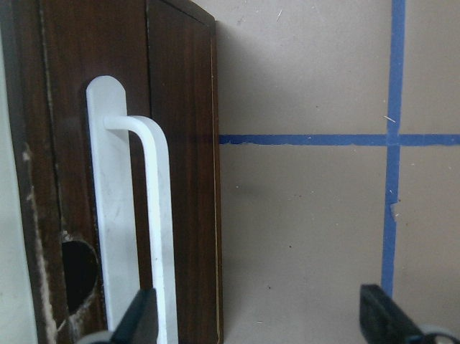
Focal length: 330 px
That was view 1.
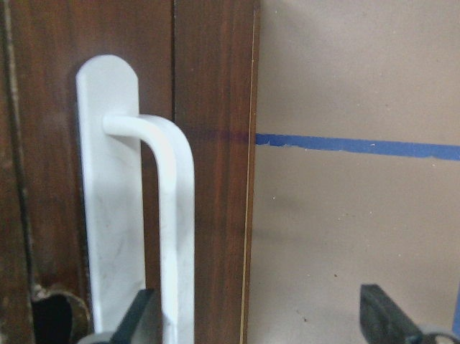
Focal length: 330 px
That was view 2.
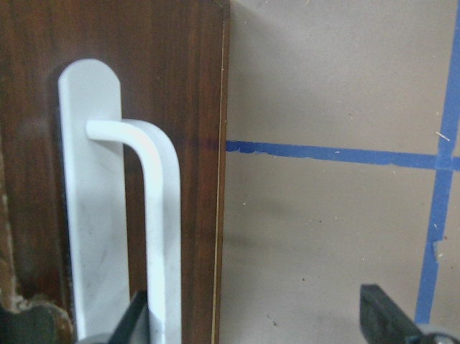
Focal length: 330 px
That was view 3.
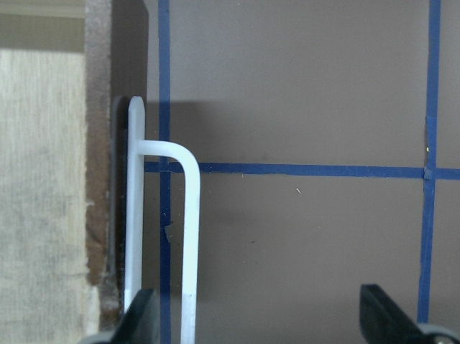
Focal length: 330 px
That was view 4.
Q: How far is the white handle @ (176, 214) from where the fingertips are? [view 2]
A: approx 69 millimetres
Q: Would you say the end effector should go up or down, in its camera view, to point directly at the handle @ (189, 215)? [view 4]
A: Up, in its own frame.
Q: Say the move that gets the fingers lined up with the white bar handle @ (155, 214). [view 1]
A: 53 millimetres left and 34 millimetres up to line up with the white bar handle @ (155, 214).
